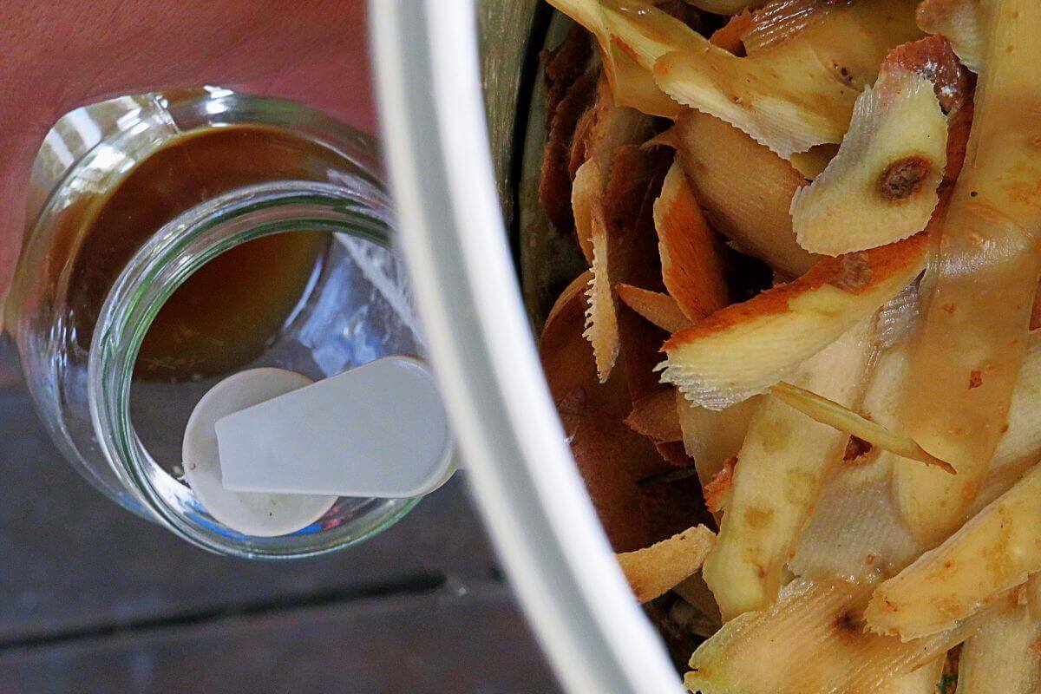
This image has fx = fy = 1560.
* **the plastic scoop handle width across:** 26 millimeters
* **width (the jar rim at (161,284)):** 95 millimeters
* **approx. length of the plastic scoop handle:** 51 millimeters
